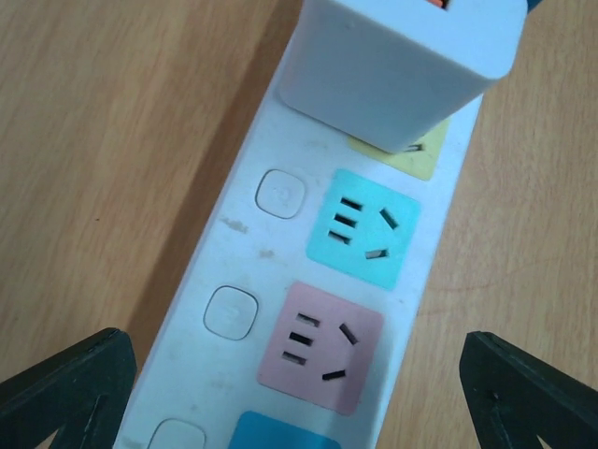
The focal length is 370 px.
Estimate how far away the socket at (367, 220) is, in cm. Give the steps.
Physical size ≈ 3.3 cm
Opposite edges: (347, 273), (381, 185)
Apparent size = sqrt((381 - 347)^2 + (273 - 185)^2) = 94 px
Distance = focal length * physical size / apparent size = 370 * 3.3 / 94 = 13.0 cm
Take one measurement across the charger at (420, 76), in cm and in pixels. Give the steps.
Physical size ≈ 6.1 cm
Opposite edges: (282, 76), (503, 76)
Apparent size = 503 - 282 = 221 px
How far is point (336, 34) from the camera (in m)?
0.086
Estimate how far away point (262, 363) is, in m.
0.114
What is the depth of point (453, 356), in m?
0.156
